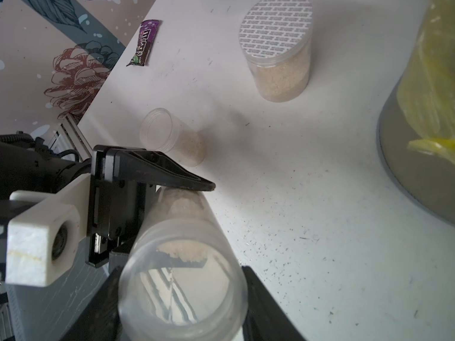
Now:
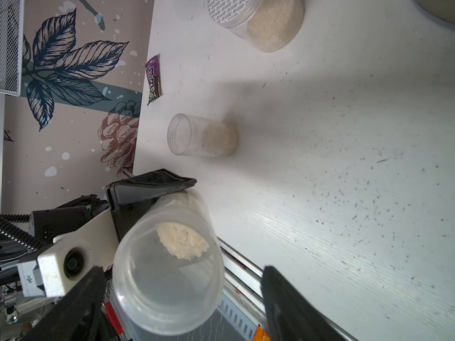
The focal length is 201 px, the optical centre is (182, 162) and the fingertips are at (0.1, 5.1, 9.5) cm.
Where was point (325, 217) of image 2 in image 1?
[244, 260]
